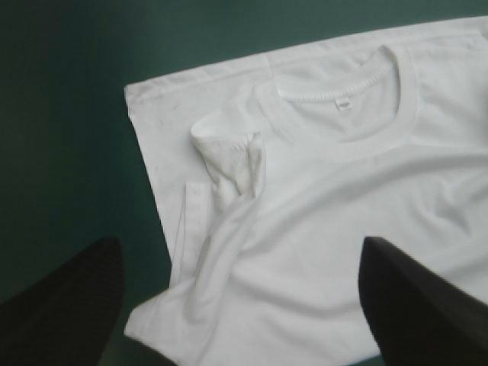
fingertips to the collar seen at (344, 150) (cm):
31.3
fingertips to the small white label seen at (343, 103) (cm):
34.2
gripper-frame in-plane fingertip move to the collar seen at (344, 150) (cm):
right by 11.3, down by 5.9
